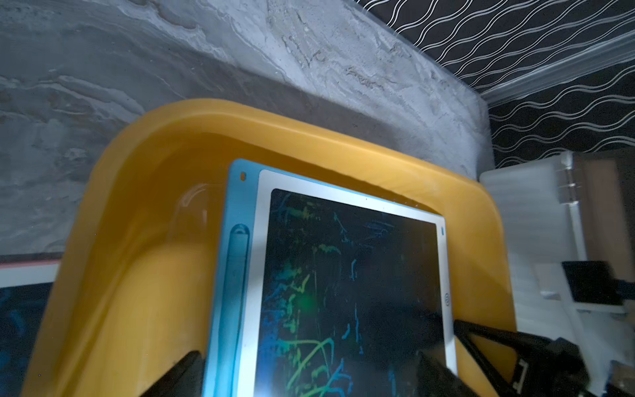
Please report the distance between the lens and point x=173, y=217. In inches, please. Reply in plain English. It's 6in away.
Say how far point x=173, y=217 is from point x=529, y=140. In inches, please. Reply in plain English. ~30in
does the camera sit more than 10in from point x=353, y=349 No.
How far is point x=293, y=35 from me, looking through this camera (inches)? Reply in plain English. Its depth is about 9in.
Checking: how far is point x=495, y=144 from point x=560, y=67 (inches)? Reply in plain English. Roughly 7in.
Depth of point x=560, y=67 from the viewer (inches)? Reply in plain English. Close to 19in.
